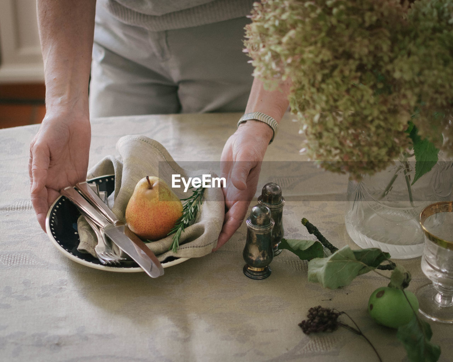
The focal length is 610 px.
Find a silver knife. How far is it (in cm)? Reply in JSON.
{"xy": [116, 234], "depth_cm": 79.6}
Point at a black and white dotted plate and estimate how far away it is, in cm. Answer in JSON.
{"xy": [70, 234], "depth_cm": 82.3}
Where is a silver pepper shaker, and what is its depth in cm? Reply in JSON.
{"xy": [258, 242], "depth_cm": 76.6}
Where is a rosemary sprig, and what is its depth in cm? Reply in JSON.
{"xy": [187, 216], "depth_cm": 82.8}
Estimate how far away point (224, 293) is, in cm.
75.8
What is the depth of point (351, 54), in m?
0.615
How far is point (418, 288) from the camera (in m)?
0.778
